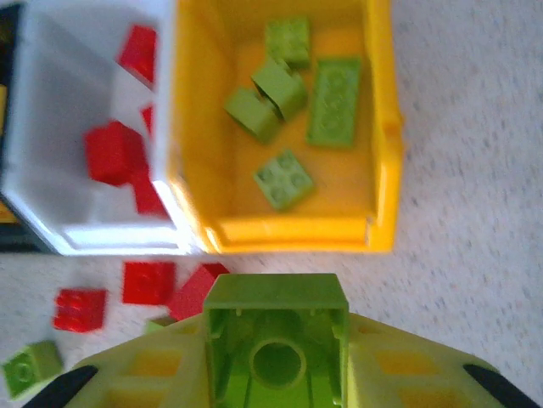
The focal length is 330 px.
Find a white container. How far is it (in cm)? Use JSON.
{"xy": [72, 87], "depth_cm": 25.6}
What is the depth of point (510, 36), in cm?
22.0
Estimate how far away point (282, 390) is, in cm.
7.9
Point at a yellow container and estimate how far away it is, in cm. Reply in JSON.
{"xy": [214, 161], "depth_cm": 21.7}
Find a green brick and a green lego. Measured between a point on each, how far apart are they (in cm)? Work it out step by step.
Green brick: pixel (333, 125), depth ≈ 23.1 cm
Green lego: pixel (277, 333), depth ≈ 7.8 cm
Offset in the image plane ≈ 9.6 cm
Depth offset = 23.1 - 7.8 = 15.3 cm
Distance = sqrt(offset in the image plane^2 + depth offset^2) = sqrt(9.6^2 + 15.3^2) = 18.1 cm
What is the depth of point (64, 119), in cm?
24.8
